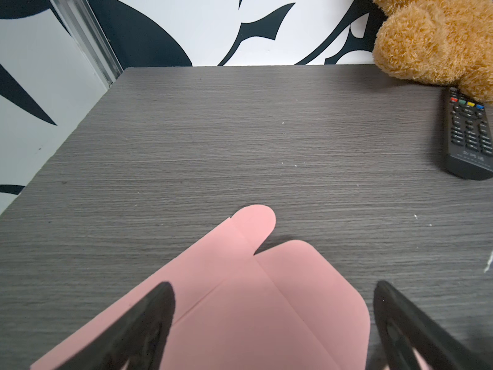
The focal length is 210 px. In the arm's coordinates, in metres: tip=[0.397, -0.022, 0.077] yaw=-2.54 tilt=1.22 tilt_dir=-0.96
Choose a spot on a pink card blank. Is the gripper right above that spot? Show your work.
Pink card blank: pixel (268, 310)
Where the gripper would land: (271, 324)
Error right in the picture ≈ -0.002 m
Error up in the picture ≈ 0.008 m
Picture right, in the arm's axes = (cos(yaw), sin(yaw)) = (cos(-2.54), sin(-2.54)) = (-0.824, -0.566)
Picture up, in the arm's axes = (-sin(yaw), cos(yaw)) = (0.566, -0.824)
Move = error right × picture right + error up × picture up = -0.002 × (-0.824, -0.566) + 0.008 × (0.566, -0.824) = (0.006, -0.005) m
Goal = tip + move = (0.397, -0.022) + (0.006, -0.005) = (0.403, -0.027) m
Length of the move = √(0.006² + (-0.005)²) = 0.008 m
Lined up (within 0.02 m)? 0.008 < 0.02, so yes
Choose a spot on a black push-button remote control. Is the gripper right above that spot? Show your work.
Black push-button remote control: pixel (470, 159)
Where the gripper would land: (271, 324)
Error right in the picture ≈ 0.192 m
Error up in the picture ≈ 0.118 m
Picture right, in the arm's axes = (cos(yaw), sin(yaw)) = (cos(-2.54), sin(-2.54)) = (-0.824, -0.566)
Picture up, in the arm's axes = (-sin(yaw), cos(yaw)) = (0.566, -0.824)
Move = error right × picture right + error up × picture up = 0.192 × (-0.824, -0.566) + 0.118 × (0.566, -0.824) = (-0.091, -0.206) m
Goal = tip + move = (0.397, -0.022) + (-0.091, -0.206) = (0.306, -0.228) m
Length of the move = √((-0.091)² + (-0.206)²) = 0.225 m
Lined up (within 0.02 m)? 0.225 ≥ 0.02, so no
